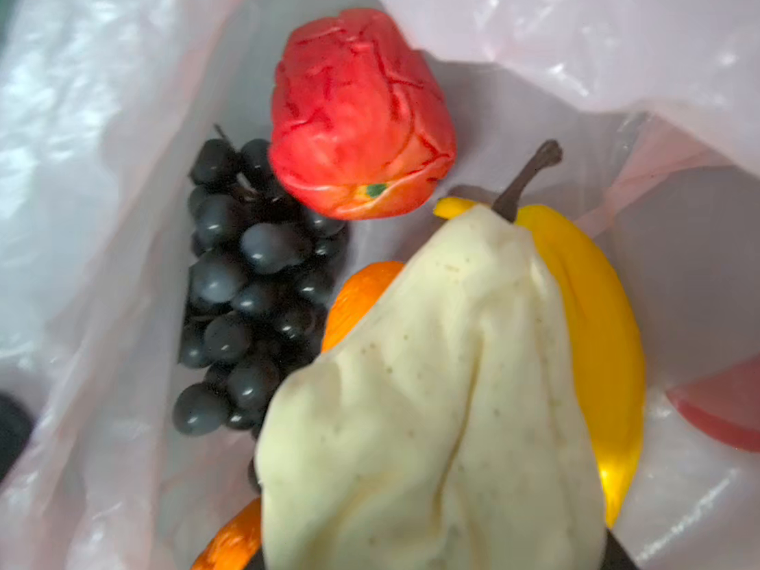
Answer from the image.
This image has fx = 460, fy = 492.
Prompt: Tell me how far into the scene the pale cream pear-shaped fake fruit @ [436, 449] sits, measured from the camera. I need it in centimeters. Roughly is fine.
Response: approx. 7 centimeters

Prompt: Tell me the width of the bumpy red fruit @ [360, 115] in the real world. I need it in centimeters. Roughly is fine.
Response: approx. 6 centimeters

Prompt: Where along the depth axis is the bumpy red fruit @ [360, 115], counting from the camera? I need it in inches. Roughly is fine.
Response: approx. 6 inches

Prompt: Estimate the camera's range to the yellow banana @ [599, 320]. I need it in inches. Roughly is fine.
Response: approx. 6 inches

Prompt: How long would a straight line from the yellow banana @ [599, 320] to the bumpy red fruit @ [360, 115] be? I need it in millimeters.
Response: approx. 100 millimeters

